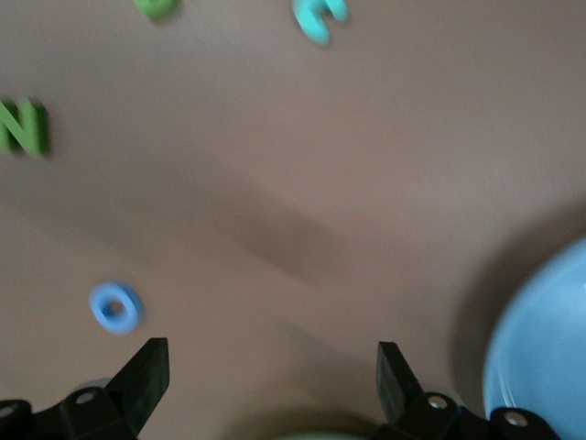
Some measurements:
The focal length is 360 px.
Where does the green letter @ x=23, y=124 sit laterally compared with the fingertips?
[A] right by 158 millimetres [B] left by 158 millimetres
[B]

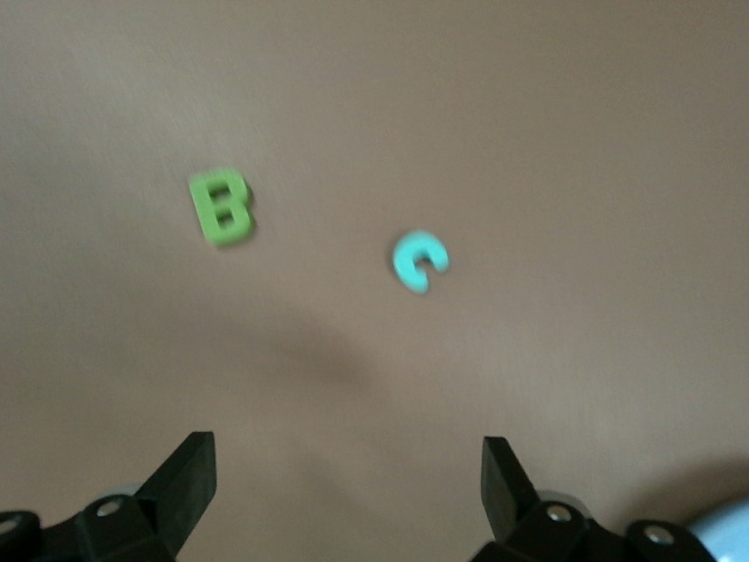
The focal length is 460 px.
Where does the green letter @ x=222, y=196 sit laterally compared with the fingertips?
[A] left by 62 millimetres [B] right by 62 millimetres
[A]

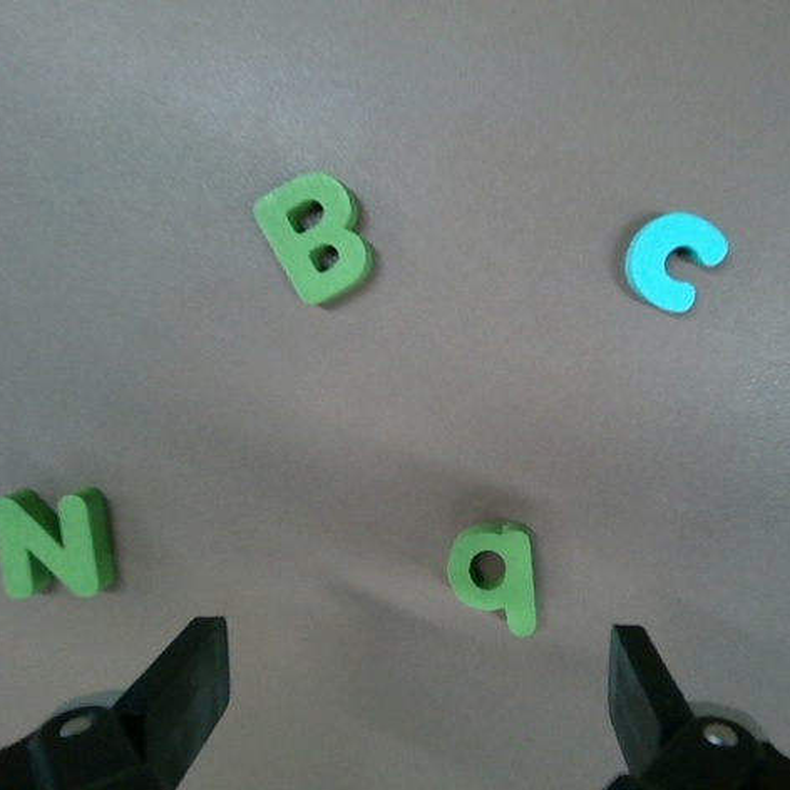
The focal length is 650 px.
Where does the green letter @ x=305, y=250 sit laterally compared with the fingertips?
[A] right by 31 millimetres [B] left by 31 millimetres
[B]

